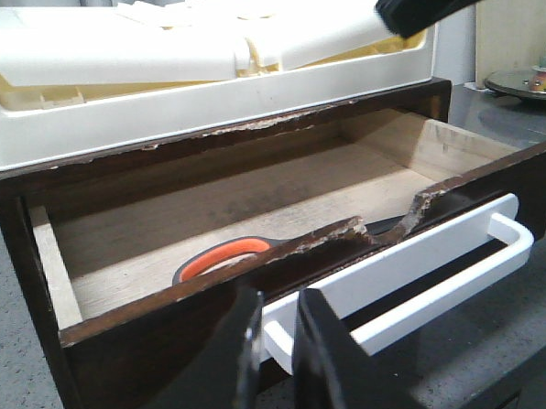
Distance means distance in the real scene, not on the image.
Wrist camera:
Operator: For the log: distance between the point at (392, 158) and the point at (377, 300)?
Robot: About 224 millimeters apart.
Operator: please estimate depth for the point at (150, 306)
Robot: About 171 millimeters.
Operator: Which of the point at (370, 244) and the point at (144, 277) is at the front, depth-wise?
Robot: Pretty sure it's the point at (370, 244).
